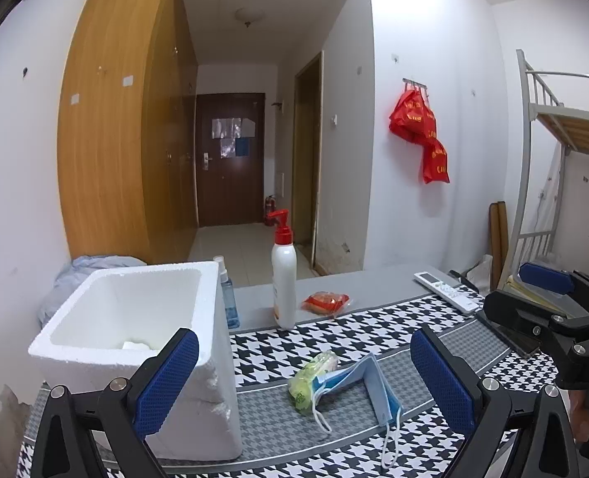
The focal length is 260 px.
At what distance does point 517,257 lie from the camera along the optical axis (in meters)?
1.17

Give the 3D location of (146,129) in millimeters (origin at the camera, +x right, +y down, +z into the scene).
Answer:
(-839, -634, 1179)

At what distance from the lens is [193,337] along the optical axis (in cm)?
10.3

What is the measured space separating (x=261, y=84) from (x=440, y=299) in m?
3.91

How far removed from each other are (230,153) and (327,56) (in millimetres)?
2224

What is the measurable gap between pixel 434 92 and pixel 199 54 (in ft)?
9.85

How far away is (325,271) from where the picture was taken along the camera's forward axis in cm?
218.3

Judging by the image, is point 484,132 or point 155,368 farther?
point 484,132

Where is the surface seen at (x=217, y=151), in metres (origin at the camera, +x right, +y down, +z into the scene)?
(-1.142, -1.305, 3.521)

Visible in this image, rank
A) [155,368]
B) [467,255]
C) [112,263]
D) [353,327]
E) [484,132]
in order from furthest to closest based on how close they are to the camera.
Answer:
[467,255] > [484,132] > [112,263] > [353,327] > [155,368]

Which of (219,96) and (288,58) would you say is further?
(219,96)

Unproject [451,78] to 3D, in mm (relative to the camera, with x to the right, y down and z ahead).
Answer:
(1117, -1203, 1322)

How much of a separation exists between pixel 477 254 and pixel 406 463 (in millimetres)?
2330

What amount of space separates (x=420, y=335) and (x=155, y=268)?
290mm

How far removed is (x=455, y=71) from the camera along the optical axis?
131.3 cm

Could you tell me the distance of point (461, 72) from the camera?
1.33 metres

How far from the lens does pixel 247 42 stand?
246.1 cm

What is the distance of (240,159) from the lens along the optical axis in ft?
11.98

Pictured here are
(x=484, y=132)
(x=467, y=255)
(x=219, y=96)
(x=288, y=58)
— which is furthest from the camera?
(x=219, y=96)

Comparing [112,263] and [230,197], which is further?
[230,197]

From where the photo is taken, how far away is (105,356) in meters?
0.13

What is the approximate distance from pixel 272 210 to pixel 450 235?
263.6cm

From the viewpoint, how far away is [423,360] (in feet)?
0.29
